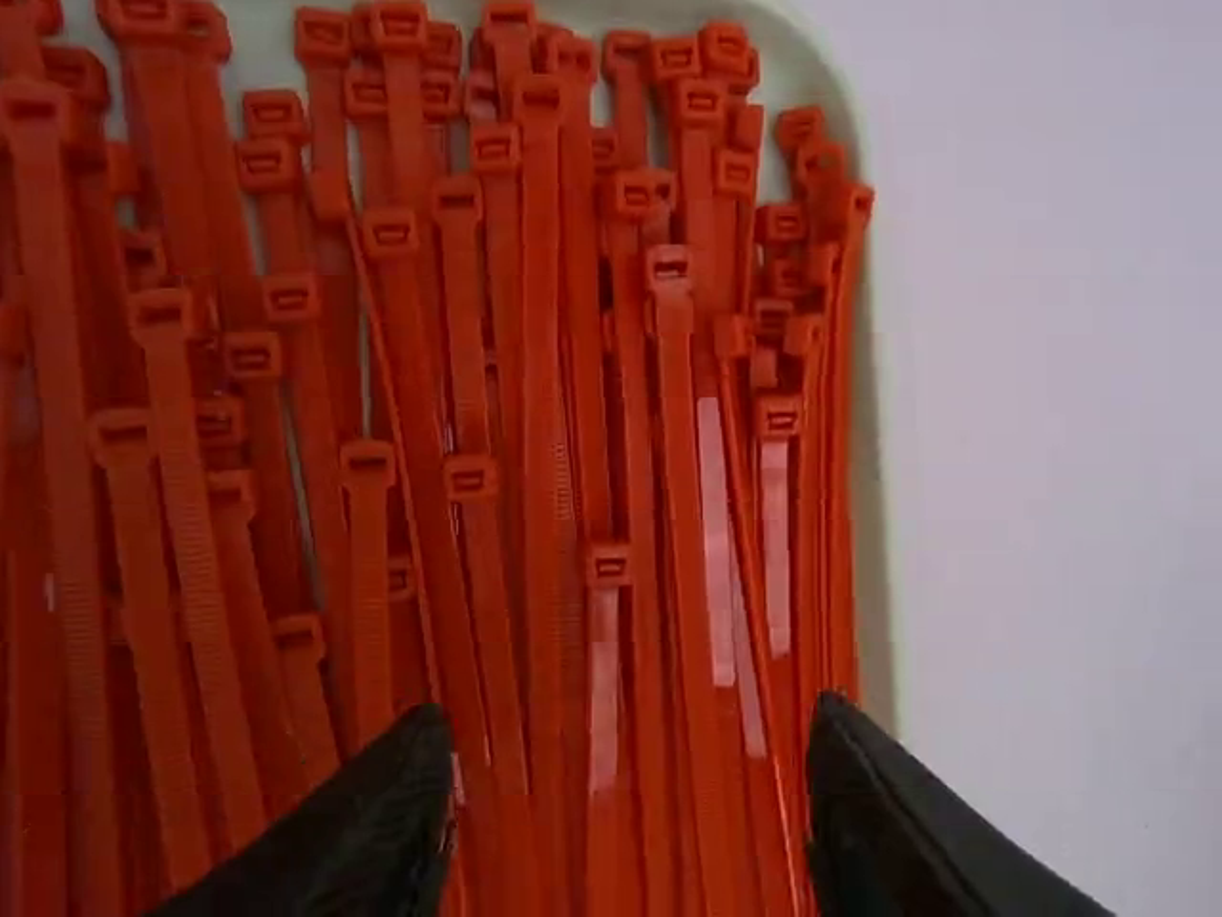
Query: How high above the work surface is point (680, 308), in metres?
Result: 0.017 m
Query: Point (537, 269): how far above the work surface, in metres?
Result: 0.015 m
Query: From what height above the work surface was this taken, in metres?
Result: 0.145 m
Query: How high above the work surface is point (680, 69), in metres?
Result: 0.015 m
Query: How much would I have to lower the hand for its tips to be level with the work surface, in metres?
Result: 0.056 m
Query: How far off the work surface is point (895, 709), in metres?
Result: 0.000 m
